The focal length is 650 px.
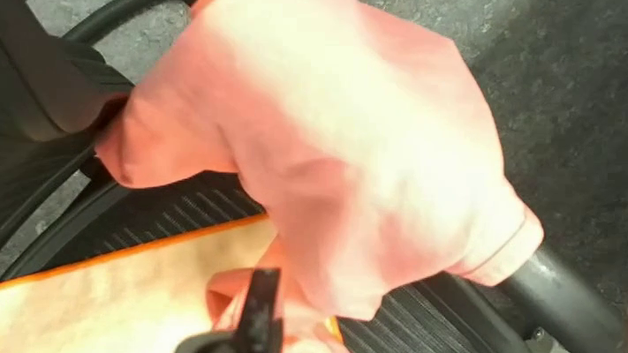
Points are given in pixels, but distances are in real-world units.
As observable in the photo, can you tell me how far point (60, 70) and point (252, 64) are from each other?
9.5 cm

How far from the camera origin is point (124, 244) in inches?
21.08

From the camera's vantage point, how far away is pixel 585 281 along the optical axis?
308 mm

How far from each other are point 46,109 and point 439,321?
0.35m

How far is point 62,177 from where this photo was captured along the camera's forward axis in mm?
566

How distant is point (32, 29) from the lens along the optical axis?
0.879 feet

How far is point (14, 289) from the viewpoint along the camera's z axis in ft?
1.73

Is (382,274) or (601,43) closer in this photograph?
(382,274)

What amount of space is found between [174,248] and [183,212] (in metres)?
0.03

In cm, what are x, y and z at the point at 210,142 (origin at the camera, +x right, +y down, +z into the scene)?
(-6.1, -2.0, 38.5)

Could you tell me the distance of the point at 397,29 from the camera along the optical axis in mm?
337

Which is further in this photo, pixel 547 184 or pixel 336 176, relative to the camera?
pixel 547 184

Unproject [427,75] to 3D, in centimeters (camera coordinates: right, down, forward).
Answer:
(5.2, -4.6, 29.8)

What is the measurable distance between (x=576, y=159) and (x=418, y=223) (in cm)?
78.7

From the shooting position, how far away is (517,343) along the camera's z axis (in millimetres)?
512

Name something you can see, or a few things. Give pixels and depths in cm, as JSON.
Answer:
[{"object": "orange cloth", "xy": [102, 309], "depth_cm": 52.3}]

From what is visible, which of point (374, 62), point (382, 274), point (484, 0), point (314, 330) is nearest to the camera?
point (374, 62)

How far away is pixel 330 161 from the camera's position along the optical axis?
27.8 cm
